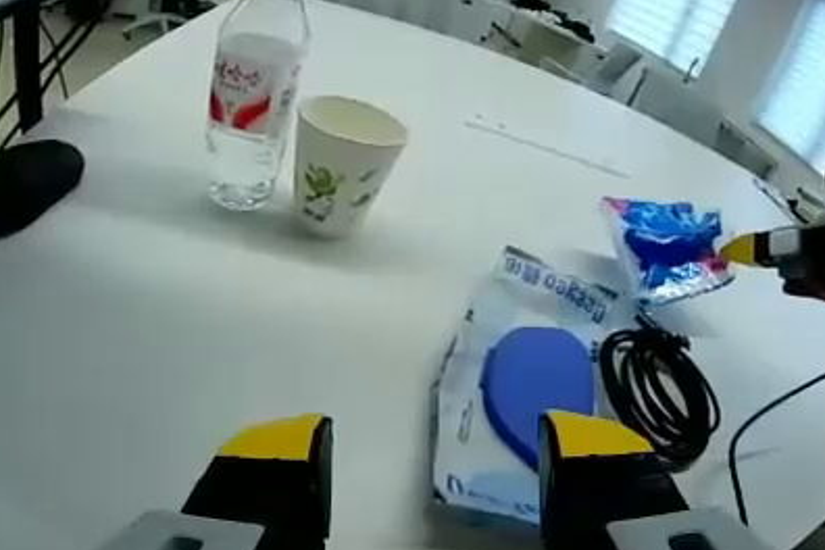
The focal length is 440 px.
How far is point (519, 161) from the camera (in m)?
0.53
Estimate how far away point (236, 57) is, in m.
0.22
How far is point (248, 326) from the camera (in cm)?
21.5
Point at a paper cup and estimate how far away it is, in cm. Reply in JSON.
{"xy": [351, 144], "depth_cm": 24.8}
